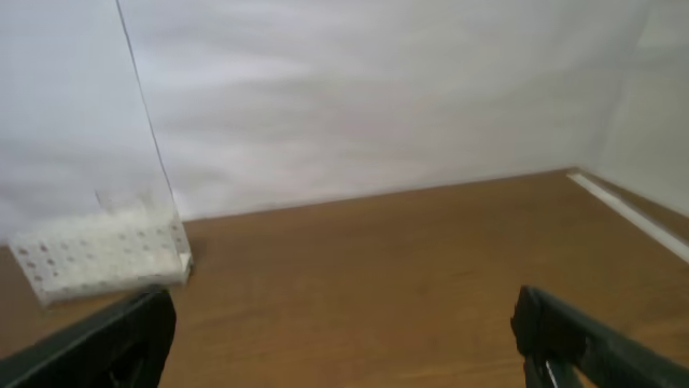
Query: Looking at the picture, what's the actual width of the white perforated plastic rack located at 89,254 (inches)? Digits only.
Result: 3.9
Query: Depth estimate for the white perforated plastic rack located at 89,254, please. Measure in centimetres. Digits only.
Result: 43.0
